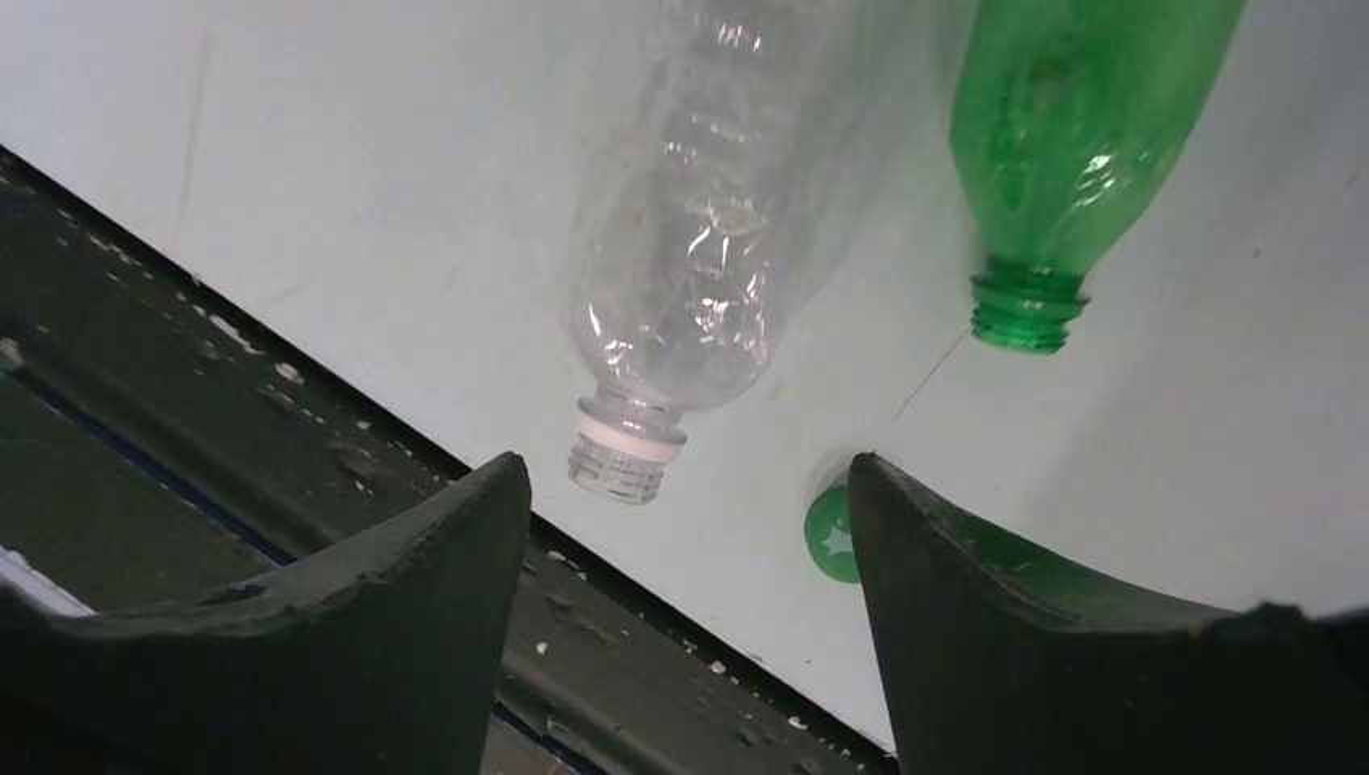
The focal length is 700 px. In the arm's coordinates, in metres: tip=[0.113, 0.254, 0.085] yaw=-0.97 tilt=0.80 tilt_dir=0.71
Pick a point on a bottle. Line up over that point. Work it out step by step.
Bottle: at (1090, 71)
Where the gripper would land: (718, 420)
Error right in the image ≈ 0.094 m
Error up in the image ≈ 0.092 m
Image right, in the arm's axes = (cos(yaw), sin(yaw)) = (cos(-0.97), sin(-0.97)) = (0.565, -0.825)
Image up, in the arm's axes = (-sin(yaw), cos(yaw)) = (0.825, 0.565)
Move = error right · image right + error up · image up = 0.094 · (0.565, -0.825) + 0.092 · (0.825, 0.565) = (0.129, -0.026) m
New position = tip + move = (0.113, 0.254) + (0.129, -0.026) = (0.242, 0.228) m
Length of the move = √(0.129² + (-0.026)²) = 0.132 m
Lined up before moving (within 0.02 m)? 0.132 ≥ 0.02, so no
